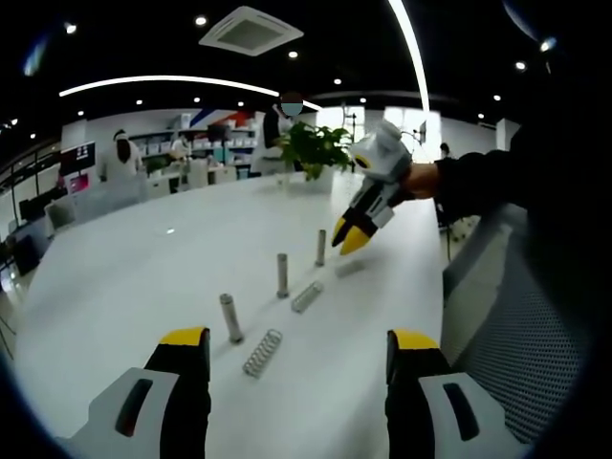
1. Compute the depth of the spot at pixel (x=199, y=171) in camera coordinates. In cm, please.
Close to 232.1 cm.
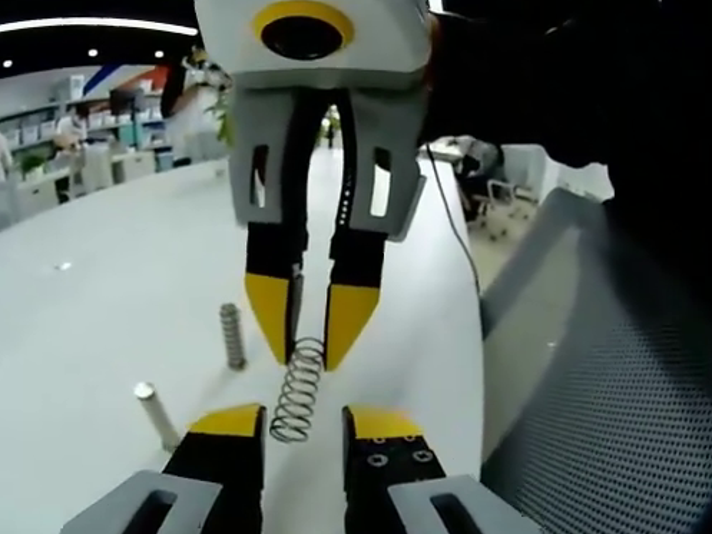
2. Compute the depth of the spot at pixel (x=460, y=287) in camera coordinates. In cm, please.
Close to 37.9 cm.
